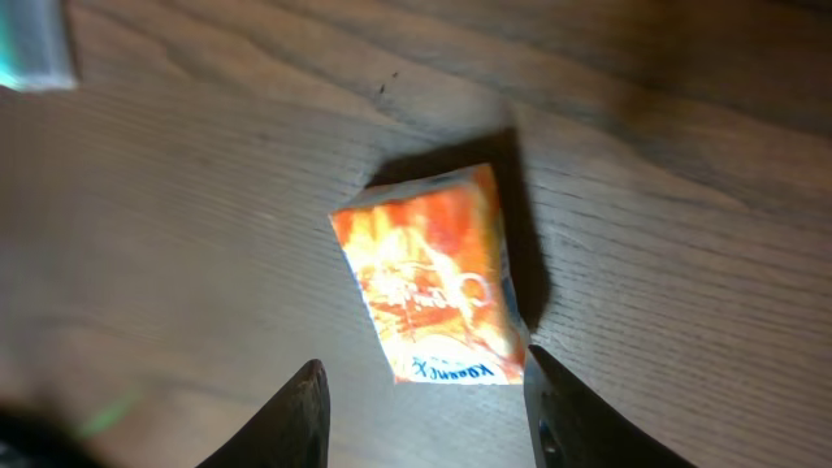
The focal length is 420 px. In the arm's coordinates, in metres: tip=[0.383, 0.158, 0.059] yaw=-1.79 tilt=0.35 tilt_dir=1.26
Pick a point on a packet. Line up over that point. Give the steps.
Packet: pixel (417, 226)
Where the gripper would land: (458, 296)
Offset right in the picture ≈ -0.014 m
Offset up in the picture ≈ 0.021 m
Picture right, in the arm's axes = (cos(yaw), sin(yaw)) = (cos(-1.79), sin(-1.79)) = (-0.217, -0.976)
Picture up, in the arm's axes = (-sin(yaw), cos(yaw)) = (0.976, -0.217)
Move = offset right × picture right + offset up × picture up = -0.014 × (-0.217, -0.976) + 0.021 × (0.976, -0.217) = (0.024, 0.009) m
Goal = tip + move = (0.383, 0.158) + (0.024, 0.009) = (0.407, 0.167) m
Distance to move = √(0.024² + 0.009²) = 0.026 m
Lined up before the move (within 0.02 m)? 0.026 ≥ 0.02, so no
